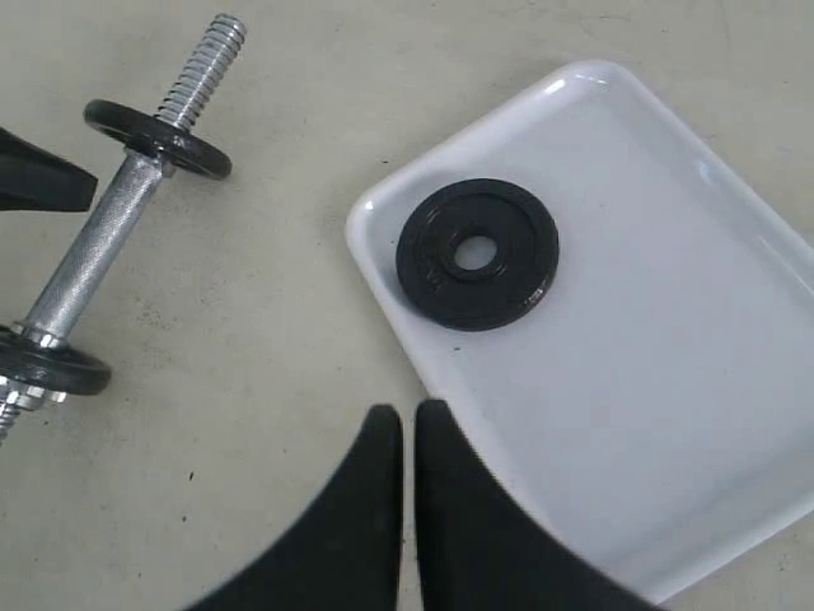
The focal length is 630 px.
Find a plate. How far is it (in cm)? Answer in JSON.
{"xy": [524, 274], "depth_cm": 33.7}
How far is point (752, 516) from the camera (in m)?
0.276
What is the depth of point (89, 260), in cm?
36.2
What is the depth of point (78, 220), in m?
0.464
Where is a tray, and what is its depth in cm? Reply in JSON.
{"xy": [662, 382], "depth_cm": 31.0}
